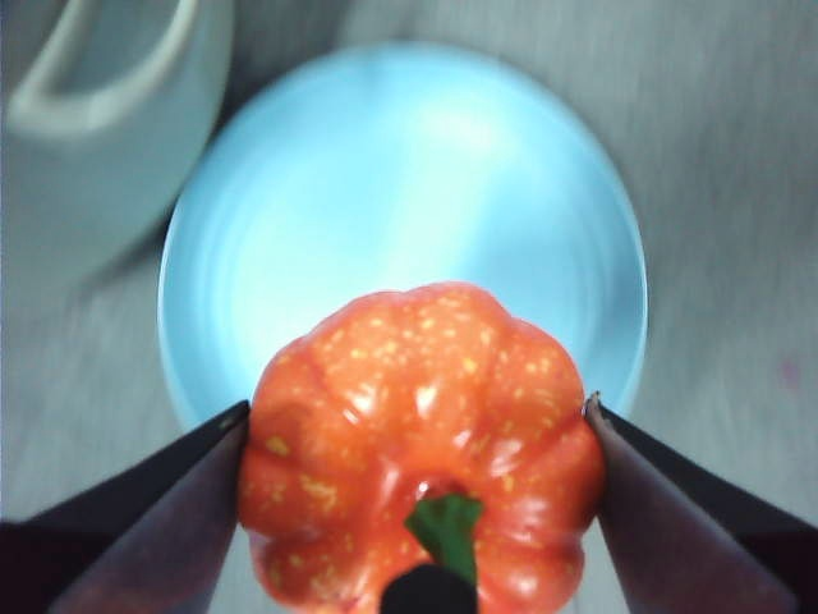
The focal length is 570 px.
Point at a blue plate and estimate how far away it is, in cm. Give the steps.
Location: (399, 166)
Edge pixels: (167, 240), (635, 224)
Size in pixels = sqrt((635 - 167)**2 + (240 - 224)**2) = 468 px
True size ~ 19.5 cm
Depth = focal length * true size / size in pixels = 570 * 19.5 / 468 = 23.8 cm
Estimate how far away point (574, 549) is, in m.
0.107
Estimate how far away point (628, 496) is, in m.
0.106
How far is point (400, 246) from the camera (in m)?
0.263
